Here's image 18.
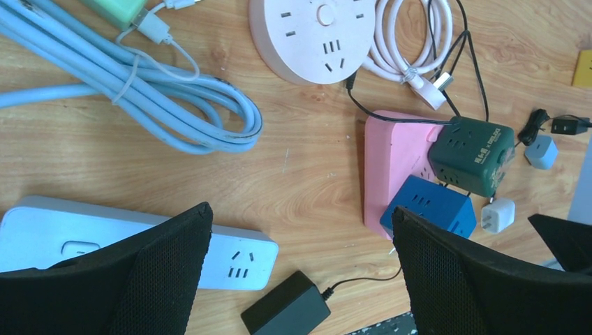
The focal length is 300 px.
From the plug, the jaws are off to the left as seen in the photo.
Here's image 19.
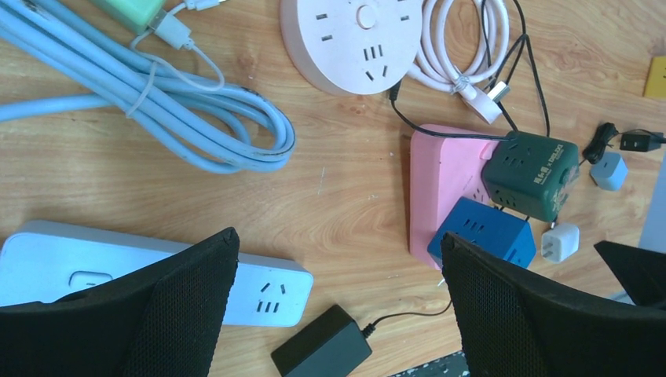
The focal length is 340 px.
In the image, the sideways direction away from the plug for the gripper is left.
